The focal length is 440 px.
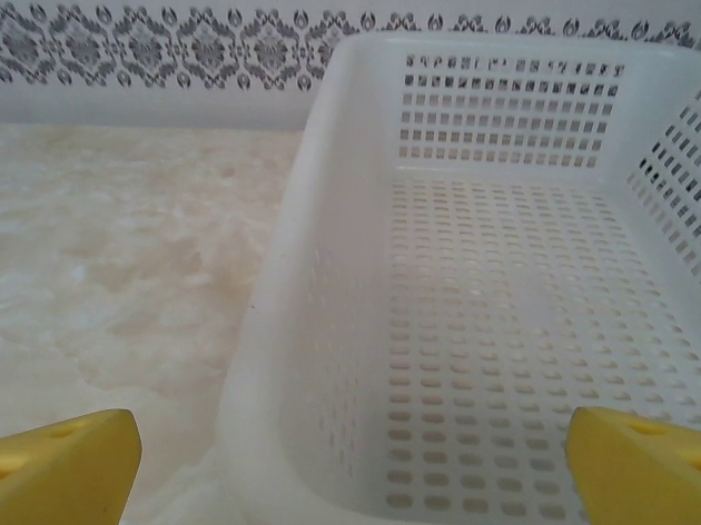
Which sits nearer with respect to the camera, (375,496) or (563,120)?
(375,496)

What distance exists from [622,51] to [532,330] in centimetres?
20.8

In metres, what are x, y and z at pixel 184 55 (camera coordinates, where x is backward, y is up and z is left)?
(-0.412, 0.196, 0.157)

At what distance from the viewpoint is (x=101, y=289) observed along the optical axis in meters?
0.276

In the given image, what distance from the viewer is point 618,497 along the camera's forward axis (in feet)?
0.255

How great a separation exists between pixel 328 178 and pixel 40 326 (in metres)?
0.200

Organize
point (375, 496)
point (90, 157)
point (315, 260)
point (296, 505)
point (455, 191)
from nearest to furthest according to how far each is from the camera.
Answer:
point (296, 505) → point (315, 260) → point (375, 496) → point (455, 191) → point (90, 157)

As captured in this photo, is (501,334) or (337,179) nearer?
(337,179)

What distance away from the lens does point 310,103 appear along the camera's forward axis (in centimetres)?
43.7

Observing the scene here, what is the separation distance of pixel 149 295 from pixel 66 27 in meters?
0.300

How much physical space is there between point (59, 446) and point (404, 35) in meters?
0.301

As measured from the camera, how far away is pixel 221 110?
443mm

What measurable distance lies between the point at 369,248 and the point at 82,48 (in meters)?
0.360

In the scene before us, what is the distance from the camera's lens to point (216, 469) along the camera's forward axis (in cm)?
19.5

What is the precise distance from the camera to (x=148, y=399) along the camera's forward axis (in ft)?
0.722

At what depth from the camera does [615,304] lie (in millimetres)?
264

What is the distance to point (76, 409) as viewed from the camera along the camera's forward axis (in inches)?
8.47

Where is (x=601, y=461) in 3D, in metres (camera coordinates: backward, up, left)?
(-0.082, -0.038, -0.048)

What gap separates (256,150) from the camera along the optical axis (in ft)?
1.337

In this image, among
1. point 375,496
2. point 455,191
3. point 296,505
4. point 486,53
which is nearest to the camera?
point 296,505

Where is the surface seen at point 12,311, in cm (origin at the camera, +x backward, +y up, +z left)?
(-26.1, -3.0, 20.4)

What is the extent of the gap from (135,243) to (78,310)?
0.214ft

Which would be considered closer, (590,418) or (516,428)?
(590,418)
